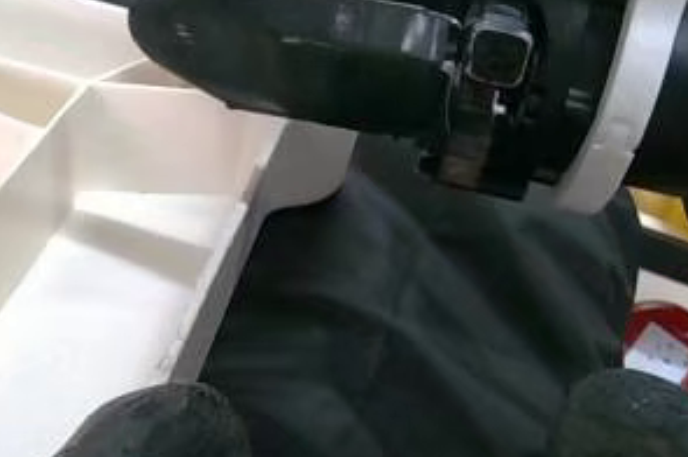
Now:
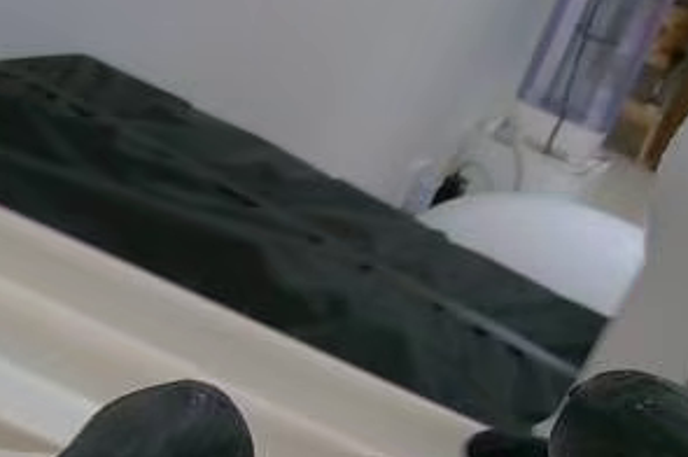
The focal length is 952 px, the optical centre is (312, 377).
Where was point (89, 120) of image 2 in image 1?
out of view
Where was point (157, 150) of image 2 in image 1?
out of view
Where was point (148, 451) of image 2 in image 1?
on the gripper
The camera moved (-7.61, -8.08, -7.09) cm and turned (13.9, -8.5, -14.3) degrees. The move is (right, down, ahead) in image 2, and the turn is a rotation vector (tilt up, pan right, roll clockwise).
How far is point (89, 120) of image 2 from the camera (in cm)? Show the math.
In image 1: out of view, so can't triangulate
Estimated depth ≈ 59.8 cm
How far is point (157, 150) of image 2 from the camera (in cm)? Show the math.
In image 1: out of view, so can't triangulate
Estimated depth ≈ 60.0 cm
